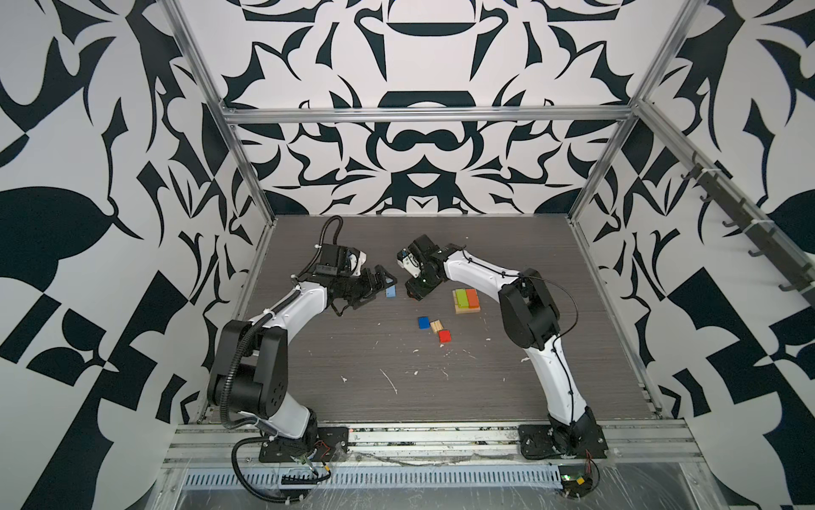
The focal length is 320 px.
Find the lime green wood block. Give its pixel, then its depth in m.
(461, 293), 0.992 m
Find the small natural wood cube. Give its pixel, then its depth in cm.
(437, 325), 93.5 cm
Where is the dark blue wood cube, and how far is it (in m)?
(424, 323), 0.943 m
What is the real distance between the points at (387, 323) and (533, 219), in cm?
71.5
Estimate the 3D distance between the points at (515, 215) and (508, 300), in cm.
77.6
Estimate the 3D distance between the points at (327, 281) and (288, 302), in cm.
11.4
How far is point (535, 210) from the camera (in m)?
1.266
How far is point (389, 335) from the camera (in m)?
0.933
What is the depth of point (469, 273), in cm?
68.9
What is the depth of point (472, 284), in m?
0.699
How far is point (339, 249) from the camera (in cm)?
74.8
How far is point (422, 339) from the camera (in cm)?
92.3
